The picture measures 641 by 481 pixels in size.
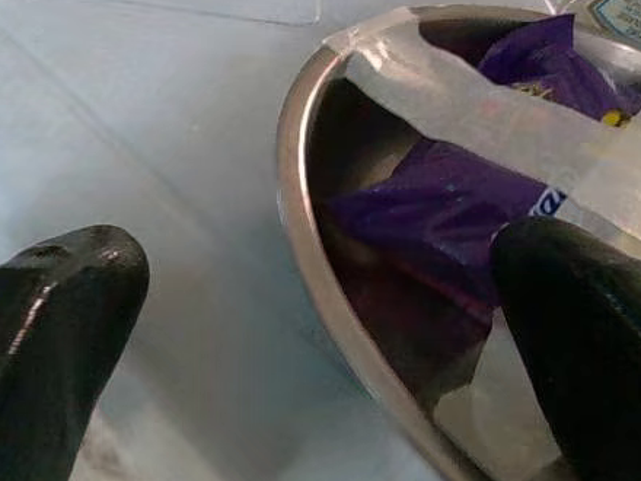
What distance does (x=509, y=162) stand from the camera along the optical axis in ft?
0.43

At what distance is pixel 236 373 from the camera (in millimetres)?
107

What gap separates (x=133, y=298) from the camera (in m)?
0.09

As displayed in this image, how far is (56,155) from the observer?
13.6cm

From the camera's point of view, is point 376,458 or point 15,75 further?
point 15,75

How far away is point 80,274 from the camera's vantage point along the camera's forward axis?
0.248 feet

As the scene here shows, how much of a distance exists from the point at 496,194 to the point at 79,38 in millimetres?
130

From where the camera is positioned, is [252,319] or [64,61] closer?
[252,319]

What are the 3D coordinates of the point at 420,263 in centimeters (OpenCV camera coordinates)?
(2.1, 0.5, 12.5)

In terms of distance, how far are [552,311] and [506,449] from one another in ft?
0.11

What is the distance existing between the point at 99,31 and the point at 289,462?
14.4 cm

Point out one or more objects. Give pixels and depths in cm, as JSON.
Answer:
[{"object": "bowl", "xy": [300, 153], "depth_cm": 12.9}]

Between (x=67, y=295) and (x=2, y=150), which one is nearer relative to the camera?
(x=67, y=295)

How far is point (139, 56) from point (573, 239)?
13.7cm

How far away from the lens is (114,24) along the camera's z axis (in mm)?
183

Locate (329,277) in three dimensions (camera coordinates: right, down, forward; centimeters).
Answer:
(0.2, 0.7, 10.9)

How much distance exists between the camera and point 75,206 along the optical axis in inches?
4.94

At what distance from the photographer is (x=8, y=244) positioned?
113 millimetres
